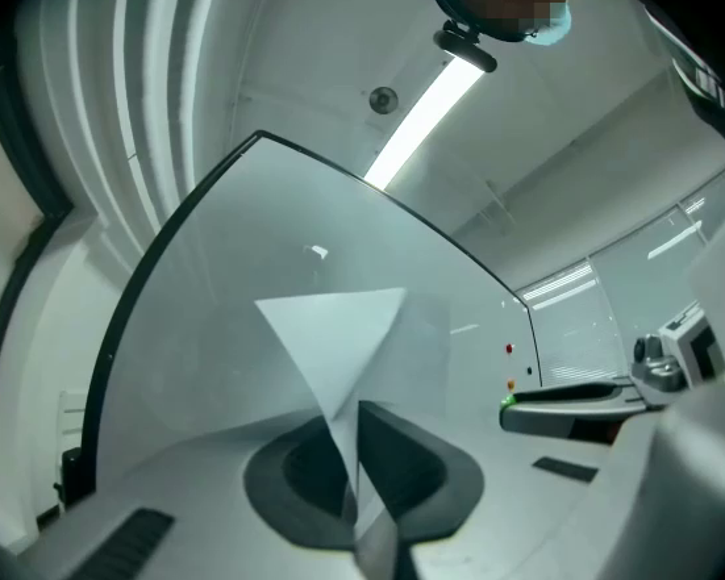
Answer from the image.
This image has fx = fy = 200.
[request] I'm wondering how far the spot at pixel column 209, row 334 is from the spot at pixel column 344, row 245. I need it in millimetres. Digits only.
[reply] 228
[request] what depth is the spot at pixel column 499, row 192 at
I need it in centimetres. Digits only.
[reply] 190.3
